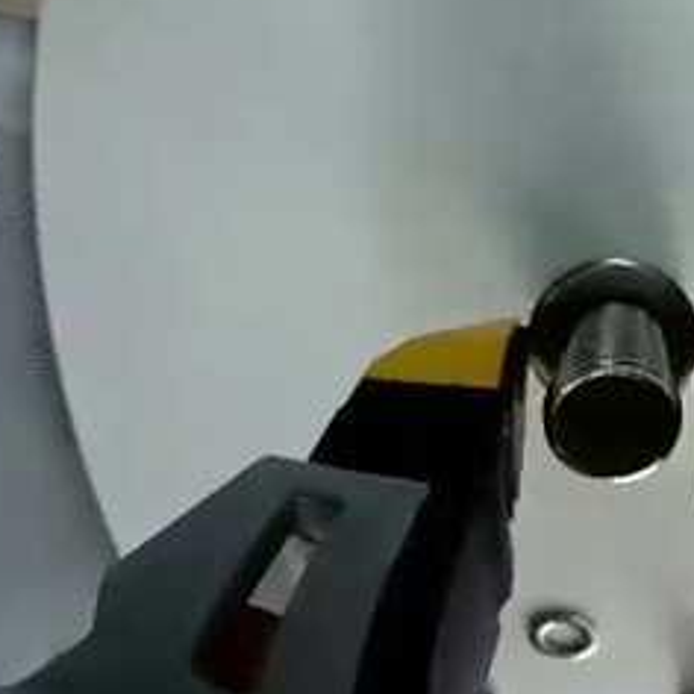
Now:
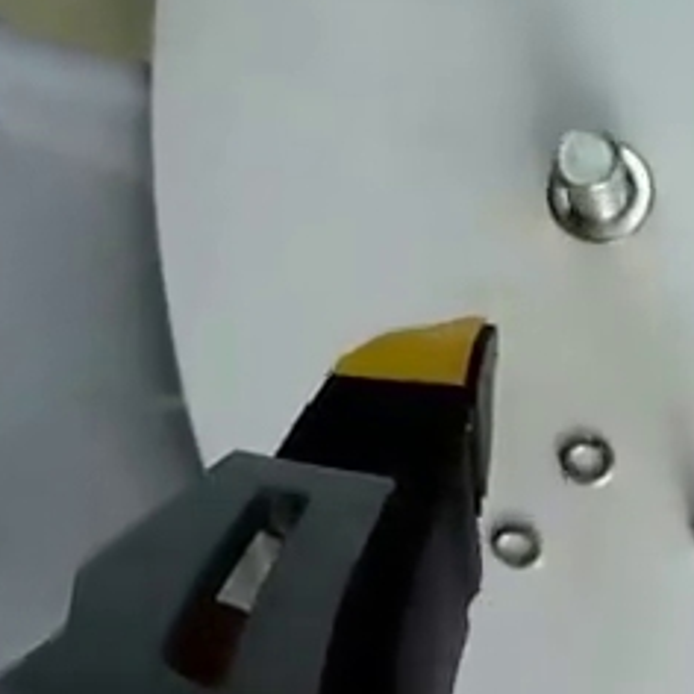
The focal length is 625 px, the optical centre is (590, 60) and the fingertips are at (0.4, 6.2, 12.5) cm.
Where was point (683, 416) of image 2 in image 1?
[670, 586]
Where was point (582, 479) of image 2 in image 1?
[560, 652]
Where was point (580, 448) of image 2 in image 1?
[553, 623]
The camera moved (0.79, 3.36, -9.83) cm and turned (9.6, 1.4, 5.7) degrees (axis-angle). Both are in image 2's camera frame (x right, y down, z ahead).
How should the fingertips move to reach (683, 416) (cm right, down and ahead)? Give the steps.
Match in image 1: (670, 586)
Lens distortion: too large to triangulate
Depth ≈ 19.2 cm
Right of the camera ≈ 3.3 cm
Down from the camera ≈ 12.4 cm
From the fingertips = (right, down, depth) - fingertips = (3.3, 12.4, 19.2) - (0.4, 6.2, 12.5) = (2.9, 6.2, 6.7) cm
Between the fingers? no
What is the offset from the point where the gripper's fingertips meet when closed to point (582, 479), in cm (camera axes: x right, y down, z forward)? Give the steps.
Match in image 1: (560, 652)
Lens distortion: too large to triangulate
Depth ≈ 18.5 cm
Right of the camera ≈ -0.3 cm
Down from the camera ≈ 14.8 cm
From the fingertips = (right, down, depth) - fingertips = (-0.3, 14.8, 18.5) - (0.4, 6.2, 12.5) = (-0.7, 8.6, 6.0) cm
Between the fingers? no
